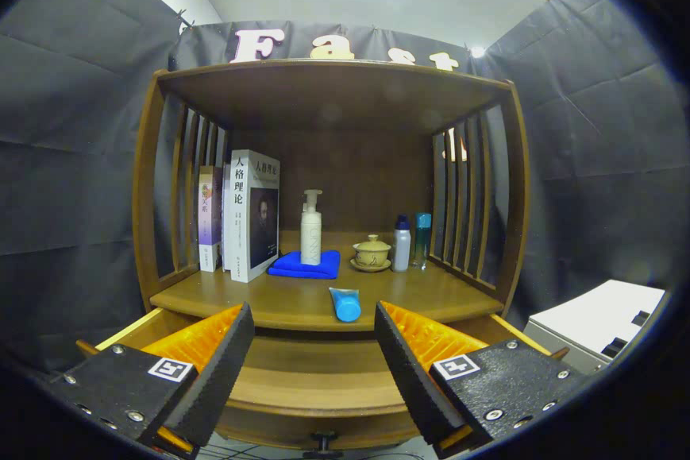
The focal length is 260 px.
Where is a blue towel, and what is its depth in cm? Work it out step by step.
Location: (288, 267)
Edges: (272, 264), (339, 264)
Size in the image = 339 - 272 = 67 px
Real size: about 13.9 cm
Distance = focal length * real size / size in the image = 260 * 13.9 / 67 = 53.9 cm
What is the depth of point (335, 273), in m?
0.491
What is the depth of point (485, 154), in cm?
37.0
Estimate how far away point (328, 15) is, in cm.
148.7
